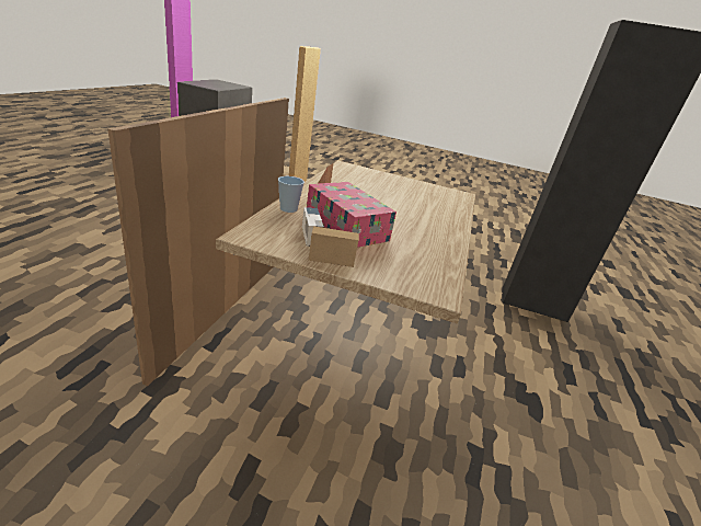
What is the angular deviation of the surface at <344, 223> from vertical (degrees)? 0
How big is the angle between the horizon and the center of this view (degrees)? 29
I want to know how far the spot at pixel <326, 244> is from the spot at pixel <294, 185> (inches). 11.3
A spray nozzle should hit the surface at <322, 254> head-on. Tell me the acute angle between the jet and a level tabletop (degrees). 0
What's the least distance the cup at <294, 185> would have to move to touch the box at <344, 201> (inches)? 0.7
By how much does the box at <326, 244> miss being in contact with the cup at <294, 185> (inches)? 9.2
